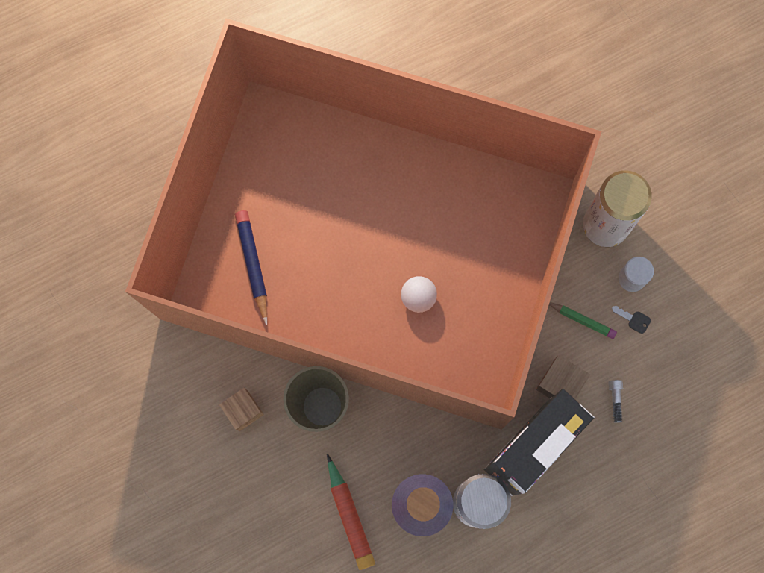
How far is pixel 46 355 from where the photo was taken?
1366mm

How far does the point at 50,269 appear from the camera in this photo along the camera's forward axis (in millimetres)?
1384

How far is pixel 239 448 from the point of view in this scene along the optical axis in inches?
52.82

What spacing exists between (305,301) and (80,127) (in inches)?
13.14

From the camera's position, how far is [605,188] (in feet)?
4.09

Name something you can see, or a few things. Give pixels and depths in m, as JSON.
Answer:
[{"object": "cup", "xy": [315, 398], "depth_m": 1.346}]

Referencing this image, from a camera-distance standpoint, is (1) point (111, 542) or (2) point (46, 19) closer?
(1) point (111, 542)

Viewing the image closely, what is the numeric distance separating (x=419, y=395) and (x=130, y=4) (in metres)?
0.59

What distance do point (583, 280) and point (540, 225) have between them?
0.08m

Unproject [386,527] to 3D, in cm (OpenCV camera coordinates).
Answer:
(0.4, 26.1, 132.2)

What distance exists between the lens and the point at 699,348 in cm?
135.0

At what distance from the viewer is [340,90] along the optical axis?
4.413ft

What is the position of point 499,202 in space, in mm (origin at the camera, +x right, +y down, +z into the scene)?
(133, -95, 1383)

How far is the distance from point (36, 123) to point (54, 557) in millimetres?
494

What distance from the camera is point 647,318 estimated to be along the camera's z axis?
1.35 metres

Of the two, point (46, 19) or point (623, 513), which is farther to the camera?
point (46, 19)

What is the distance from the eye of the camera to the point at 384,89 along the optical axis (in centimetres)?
129.6
